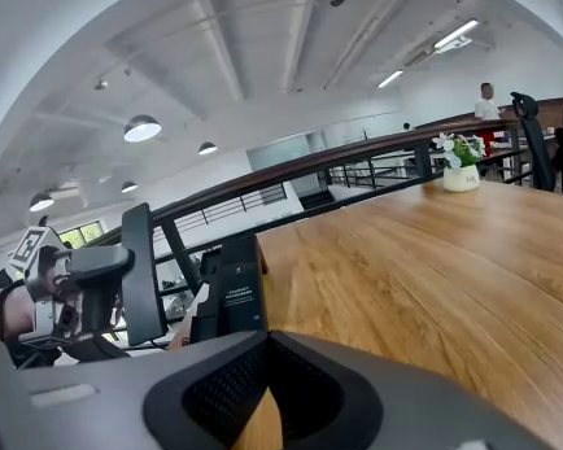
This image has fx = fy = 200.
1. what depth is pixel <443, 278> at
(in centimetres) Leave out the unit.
23.4
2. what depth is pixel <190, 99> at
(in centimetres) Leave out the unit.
400.7
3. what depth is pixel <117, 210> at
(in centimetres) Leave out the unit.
443.3
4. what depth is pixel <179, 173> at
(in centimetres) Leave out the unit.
534.3
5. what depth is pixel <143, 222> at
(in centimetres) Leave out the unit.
23.4
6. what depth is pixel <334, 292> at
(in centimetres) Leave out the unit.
28.9
